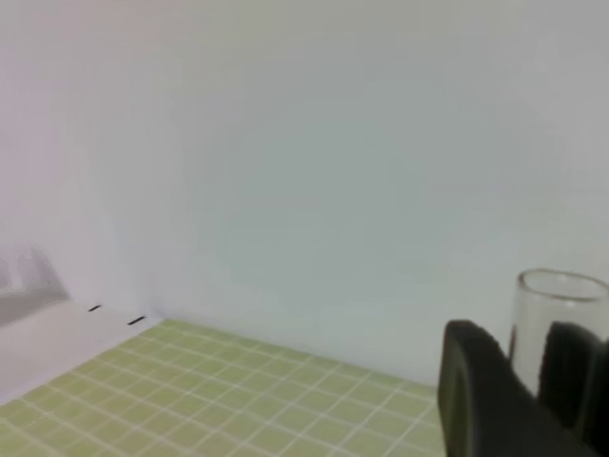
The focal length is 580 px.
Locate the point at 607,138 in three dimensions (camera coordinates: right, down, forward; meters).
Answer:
(0.249, -0.084, 0.464)

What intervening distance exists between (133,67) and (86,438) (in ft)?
1.71

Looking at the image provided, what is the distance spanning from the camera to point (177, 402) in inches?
28.71

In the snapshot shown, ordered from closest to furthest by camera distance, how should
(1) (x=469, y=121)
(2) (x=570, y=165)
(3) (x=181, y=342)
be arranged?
(2) (x=570, y=165), (1) (x=469, y=121), (3) (x=181, y=342)

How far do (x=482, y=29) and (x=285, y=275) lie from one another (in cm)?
40.2

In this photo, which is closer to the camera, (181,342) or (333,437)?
(333,437)

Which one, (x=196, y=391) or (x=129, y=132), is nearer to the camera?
(x=196, y=391)

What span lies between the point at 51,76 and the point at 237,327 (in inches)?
21.80

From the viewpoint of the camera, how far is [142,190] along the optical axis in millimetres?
954

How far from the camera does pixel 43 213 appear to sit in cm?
121.9

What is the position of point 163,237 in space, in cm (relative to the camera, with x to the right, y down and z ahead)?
(-21.7, -1.1, 95.7)

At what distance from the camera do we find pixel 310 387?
2.334 ft

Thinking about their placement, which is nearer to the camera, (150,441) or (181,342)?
(150,441)

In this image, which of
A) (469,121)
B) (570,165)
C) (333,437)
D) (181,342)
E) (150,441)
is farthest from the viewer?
(181,342)

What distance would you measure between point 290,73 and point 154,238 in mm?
431

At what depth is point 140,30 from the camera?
82.2 centimetres

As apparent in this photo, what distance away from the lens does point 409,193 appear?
1.999 feet

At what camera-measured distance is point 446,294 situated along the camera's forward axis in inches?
24.52

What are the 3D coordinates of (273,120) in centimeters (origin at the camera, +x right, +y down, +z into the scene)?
(-2.6, -15.2, 70.9)

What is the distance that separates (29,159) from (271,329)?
2.200 feet

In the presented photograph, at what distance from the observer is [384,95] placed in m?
0.59

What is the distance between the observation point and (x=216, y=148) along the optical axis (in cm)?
80.0

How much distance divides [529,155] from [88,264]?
905 millimetres
